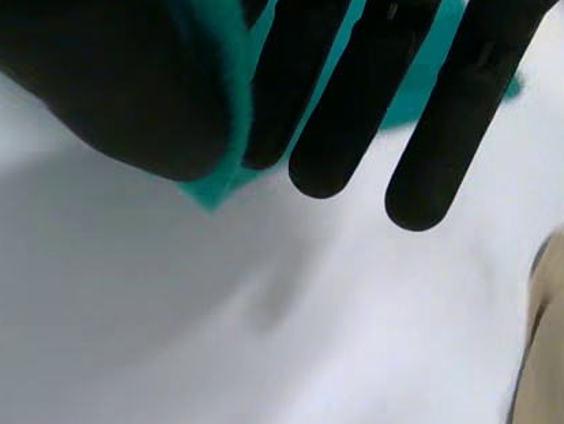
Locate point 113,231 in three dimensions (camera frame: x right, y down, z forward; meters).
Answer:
(-0.055, 0.006, 0.173)

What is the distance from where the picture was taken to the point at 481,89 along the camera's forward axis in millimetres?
133

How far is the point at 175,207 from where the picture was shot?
0.190 metres

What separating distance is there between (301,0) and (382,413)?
0.152 m

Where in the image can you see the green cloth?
(209, 19)

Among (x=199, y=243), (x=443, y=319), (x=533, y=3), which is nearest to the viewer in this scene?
(x=533, y=3)

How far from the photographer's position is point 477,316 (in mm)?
263

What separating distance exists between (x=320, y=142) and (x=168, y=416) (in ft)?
0.306

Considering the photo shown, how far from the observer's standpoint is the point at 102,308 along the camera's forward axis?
16.1 centimetres

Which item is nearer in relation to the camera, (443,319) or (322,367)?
(322,367)

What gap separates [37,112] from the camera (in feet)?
0.564

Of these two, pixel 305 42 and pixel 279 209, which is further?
pixel 279 209

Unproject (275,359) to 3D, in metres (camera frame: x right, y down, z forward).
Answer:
(-0.002, 0.052, 0.190)

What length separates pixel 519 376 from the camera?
0.866 feet

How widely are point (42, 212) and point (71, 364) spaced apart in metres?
0.047

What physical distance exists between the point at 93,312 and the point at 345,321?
100 millimetres

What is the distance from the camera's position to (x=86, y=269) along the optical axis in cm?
16.3

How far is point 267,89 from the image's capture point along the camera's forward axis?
0.478 feet
